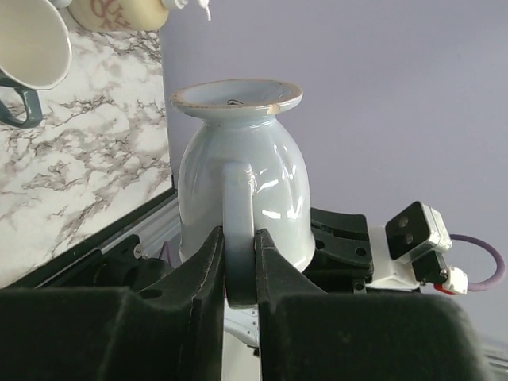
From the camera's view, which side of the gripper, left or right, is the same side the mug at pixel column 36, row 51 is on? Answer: Left.
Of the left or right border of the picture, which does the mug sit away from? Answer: Right.
